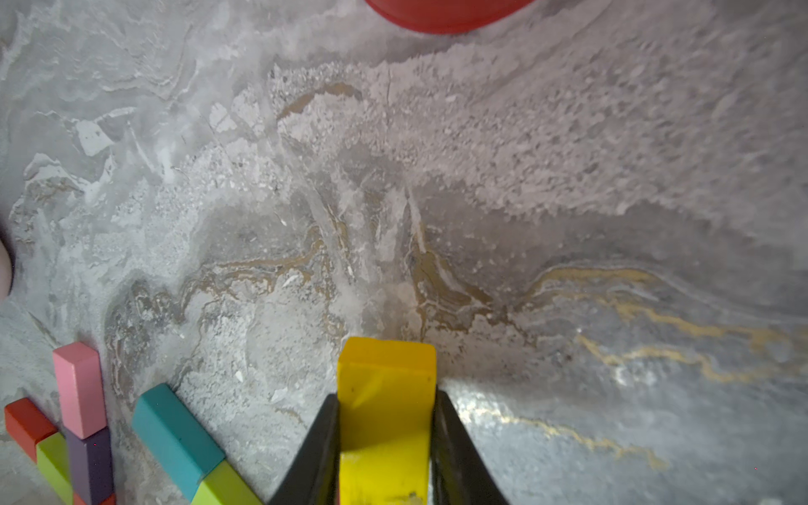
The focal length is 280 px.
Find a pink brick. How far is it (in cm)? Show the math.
Position in the image: (77, 363)
Opposite edges: (74, 343), (86, 437)
Size in the image = √((86 − 74)² + (437 − 343)²) = 95 px
True size ≈ 6.7 cm
Depth = focal length × true size ÷ size in the image = 280 × 6.7 ÷ 95 = 19.7 cm
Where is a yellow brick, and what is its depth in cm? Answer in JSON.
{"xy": [385, 370], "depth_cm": 8.2}
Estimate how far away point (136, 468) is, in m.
0.217
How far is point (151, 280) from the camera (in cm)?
17.1
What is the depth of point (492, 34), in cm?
8.6
